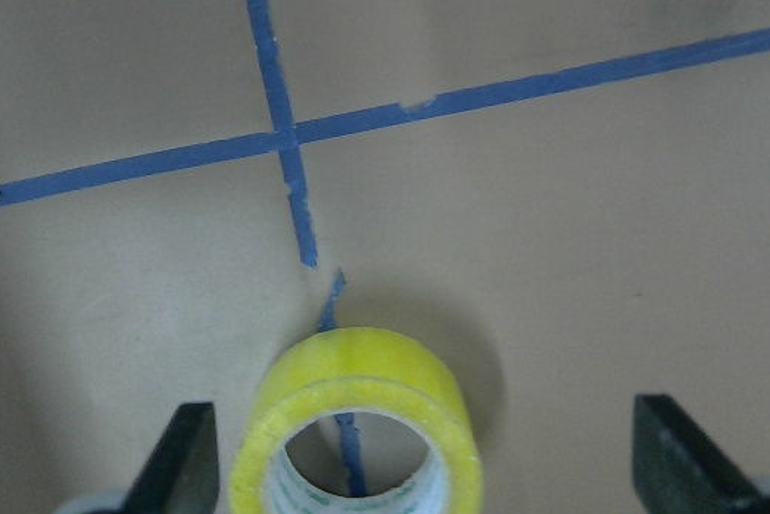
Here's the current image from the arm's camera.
Relative to my gripper, is the tape at <374, 371> on the left or the right?
left
If the gripper moves 20 cm in the direction it points, is it still short of the tape at <374, 371>, or not?
no
